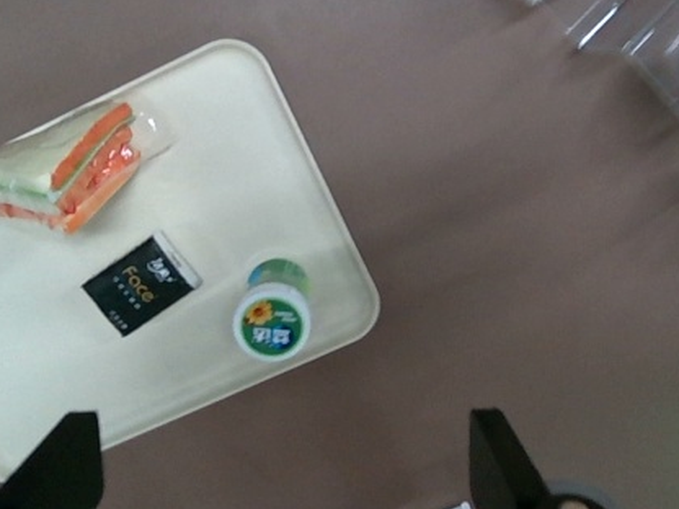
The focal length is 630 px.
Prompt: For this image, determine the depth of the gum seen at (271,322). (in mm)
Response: Depth: 442 millimetres.

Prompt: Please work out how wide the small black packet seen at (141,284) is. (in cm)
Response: I'd estimate 7.1 centimetres.

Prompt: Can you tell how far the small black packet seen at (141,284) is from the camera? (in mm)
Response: It's 490 millimetres away.

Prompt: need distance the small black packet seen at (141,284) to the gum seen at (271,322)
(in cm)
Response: It's about 11.8 centimetres.

